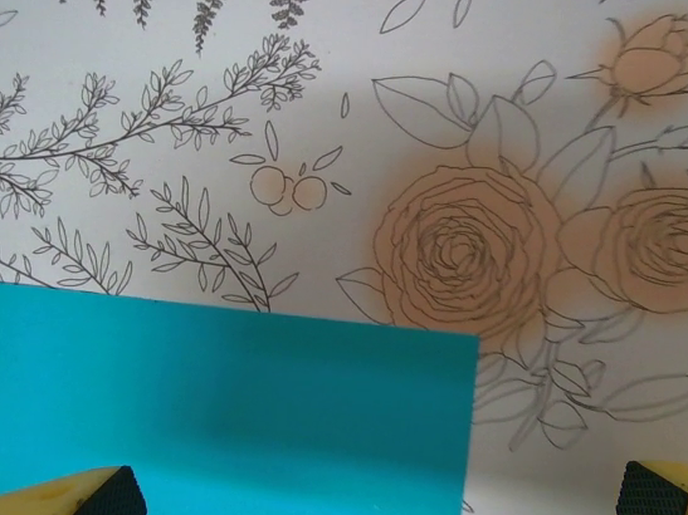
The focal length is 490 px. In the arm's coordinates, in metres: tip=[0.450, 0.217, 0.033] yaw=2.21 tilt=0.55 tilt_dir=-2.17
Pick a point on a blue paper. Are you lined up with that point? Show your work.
Blue paper: at (294, 445)
Where the gripper would land: (395, 465)
Gap right in the picture: about -0.023 m
Gap up in the picture: about 0.004 m
Picture right, in the arm's axes = (cos(yaw), sin(yaw)) = (cos(2.21), sin(2.21)) = (-0.597, 0.803)
Picture up, in the arm's axes = (-sin(yaw), cos(yaw)) = (-0.803, -0.597)
Move = gap right * picture right + gap up * picture up = -0.023 * (-0.597, 0.803) + 0.004 * (-0.803, -0.597) = (0.011, -0.021) m
New position = tip + move = (0.450, 0.217) + (0.011, -0.021) = (0.461, 0.196) m
Distance to move = sqrt(0.011^2 + (-0.021)^2) = 0.024 m
Lined up (within 0.02 m)? 0.024 >= 0.02, so no
